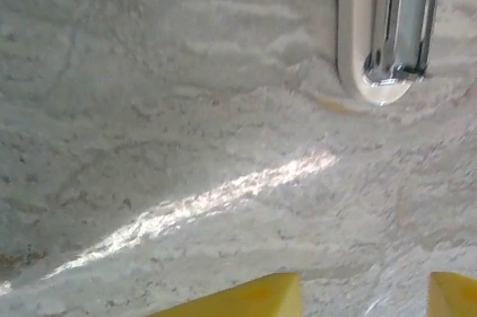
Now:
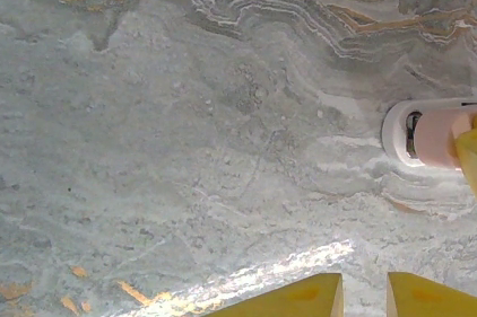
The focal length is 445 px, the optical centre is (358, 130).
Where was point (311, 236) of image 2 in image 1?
[189, 151]
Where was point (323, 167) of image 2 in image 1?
[198, 48]
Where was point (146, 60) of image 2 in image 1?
out of view
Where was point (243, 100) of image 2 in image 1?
out of view
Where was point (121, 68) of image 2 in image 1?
out of view
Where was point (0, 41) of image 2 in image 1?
out of view
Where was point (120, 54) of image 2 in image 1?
out of view
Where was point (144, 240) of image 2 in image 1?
out of view
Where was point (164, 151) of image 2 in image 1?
out of view
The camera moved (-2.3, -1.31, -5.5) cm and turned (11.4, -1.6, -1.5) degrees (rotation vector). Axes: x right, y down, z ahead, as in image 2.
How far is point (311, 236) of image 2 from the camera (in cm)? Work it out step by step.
In image 1: (189, 151)
Lens distortion: small
With the camera's turn undone = (189, 151) rotated by (-11.4, 1.6, 1.5) degrees = (197, 237)
Shift in x = 197 - 311 = -114 px
Pixels from centre = 197 - 358 = -161 px
Depth = (focal length * move right - pixels from centre * move ahead) / shift = (445 * (-2.3) - (-161) * (-5.5)) / (-114) = (-1023.5 - 885.5) / (-114) = -1909 / (-114) = 16.7 cm
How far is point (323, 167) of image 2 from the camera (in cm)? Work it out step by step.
In image 1: (198, 48)
Lens distortion: small
With the camera's turn undone = (198, 48) rotated by (-11.4, 1.6, 1.5) degrees = (216, 134)
Shift in x = 216 - 323 = -107 px
Pixels from centre = 216 - 358 = -142 px
Depth = (focal length * move right - pixels from centre * move ahead) / shift = (445 * (-2.3) - (-142) * (-5.5)) / (-107) = (-1023.5 - 781) / (-107) = -1804.5 / (-107) = 16.9 cm
